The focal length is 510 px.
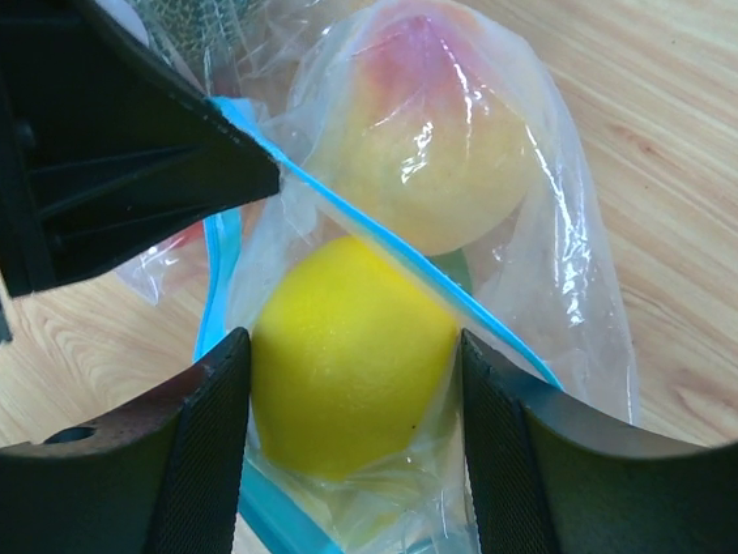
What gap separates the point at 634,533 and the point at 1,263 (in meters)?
0.127

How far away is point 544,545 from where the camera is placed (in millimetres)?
82

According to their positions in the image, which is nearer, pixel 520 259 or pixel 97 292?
pixel 520 259

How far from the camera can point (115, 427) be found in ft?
0.267

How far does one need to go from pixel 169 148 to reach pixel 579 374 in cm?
20.0

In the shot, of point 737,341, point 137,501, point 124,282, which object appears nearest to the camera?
point 137,501

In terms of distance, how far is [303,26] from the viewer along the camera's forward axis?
0.267m

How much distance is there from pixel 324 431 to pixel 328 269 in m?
0.047

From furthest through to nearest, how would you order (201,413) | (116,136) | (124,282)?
(124,282), (116,136), (201,413)

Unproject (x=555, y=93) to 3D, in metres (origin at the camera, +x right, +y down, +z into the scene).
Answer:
(0.093, -0.091, 0.252)

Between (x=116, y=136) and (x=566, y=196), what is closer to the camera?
(x=116, y=136)

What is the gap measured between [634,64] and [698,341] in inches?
5.32

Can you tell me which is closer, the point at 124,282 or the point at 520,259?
the point at 520,259

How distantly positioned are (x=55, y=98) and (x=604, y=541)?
12.7cm

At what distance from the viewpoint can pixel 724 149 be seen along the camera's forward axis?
9.22 inches

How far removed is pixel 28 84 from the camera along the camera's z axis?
100 mm

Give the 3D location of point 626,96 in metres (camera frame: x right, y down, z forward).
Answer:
(0.125, -0.088, 0.245)

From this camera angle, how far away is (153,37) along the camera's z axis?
0.202 m

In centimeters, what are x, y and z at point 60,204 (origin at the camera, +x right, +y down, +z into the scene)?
(-7.1, -1.7, 11.4)

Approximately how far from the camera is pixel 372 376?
0.450ft

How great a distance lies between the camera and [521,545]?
0.307 ft

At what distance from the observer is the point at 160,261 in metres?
0.291

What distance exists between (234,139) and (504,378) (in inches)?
3.92
